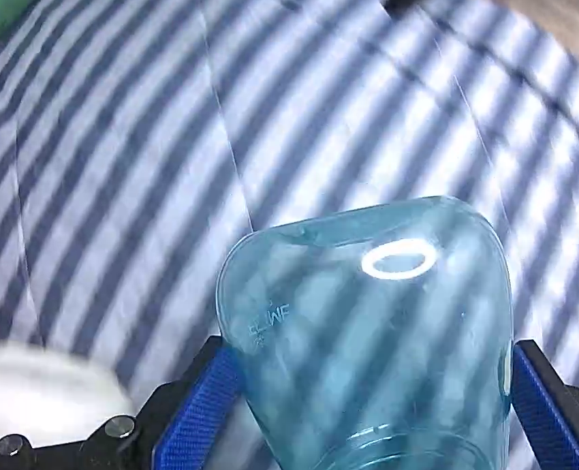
Determine the additional camera distance of the surface at <187, 350> over the surface at <254, 304>.
[1] 0.027 m
[2] 0.057 m

2

How far back from the lens is the surface at <499, 67>?
[1] 0.167 m
[2] 0.039 m
[3] 0.064 m
[4] 0.103 m

1

Which one's further back, the surface at <53, 205> or the surface at <392, 309>?
[1] the surface at <53, 205>
[2] the surface at <392, 309>

1

Quick one: depth of the surface at <498, 301>?
[1] 0.182 m
[2] 0.088 m
[3] 0.043 m

2

